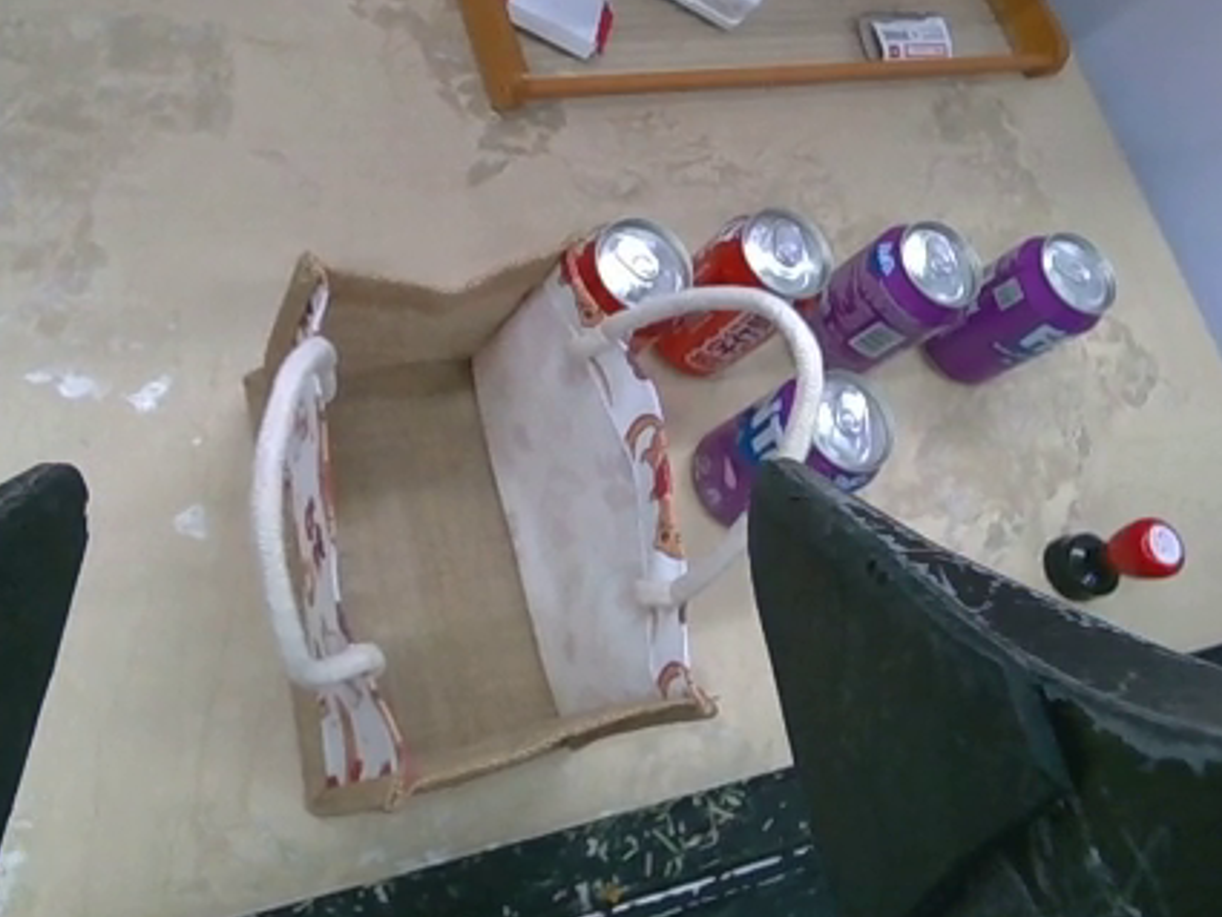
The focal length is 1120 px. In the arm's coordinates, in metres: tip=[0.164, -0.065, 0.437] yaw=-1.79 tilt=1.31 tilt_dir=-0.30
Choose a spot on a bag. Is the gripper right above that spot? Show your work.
Bag: at (406, 576)
Going straight down, the gripper lands at: (173, 754)
Gap right in the image ≈ 0.106 m
Gap up in the image ≈ 0.088 m
Image right, in the arm's axes = (cos(yaw), sin(yaw)) = (cos(-1.79), sin(-1.79)) = (-0.217, -0.976)
Image up, in the arm's axes = (-sin(yaw), cos(yaw)) = (0.976, -0.217)
Move = gap right * image right + gap up * image up = 0.106 * (-0.217, -0.976) + 0.088 * (0.976, -0.217) = (0.063, -0.123) m
New position = tip + move = (0.164, -0.065) + (0.063, -0.123) = (0.227, -0.188) m
Length of the move = sqrt(0.063^2 + (-0.123)^2) = 0.138 m
Lined up (within 0.02 m)? 0.138 >= 0.02, so no
